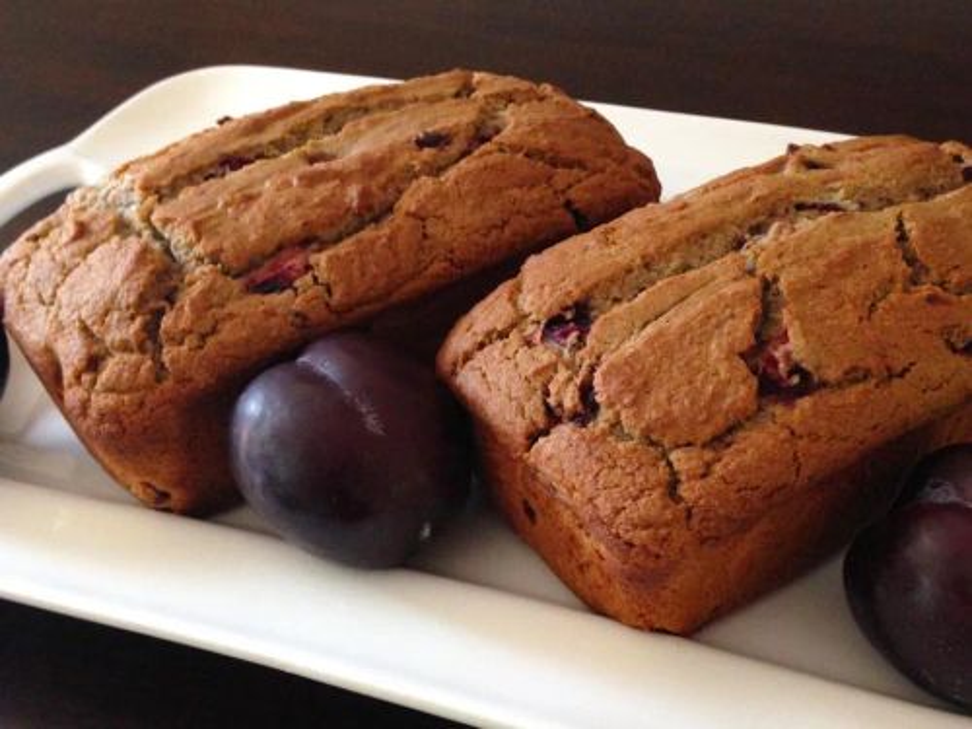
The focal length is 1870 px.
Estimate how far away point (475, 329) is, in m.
0.443
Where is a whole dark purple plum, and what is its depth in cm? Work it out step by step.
Position in the image: (350, 450)
Opposite edges: (242, 395), (459, 504)
Span in pixels = √((459 - 242)² + (504 - 395)²) = 243 px
Physical span ≈ 5.5 cm
Depth = focal length · physical span / span in pixels = 1870 · 5.5 / 243 = 42.3 cm
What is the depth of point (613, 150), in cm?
50.1
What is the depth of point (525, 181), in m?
0.480
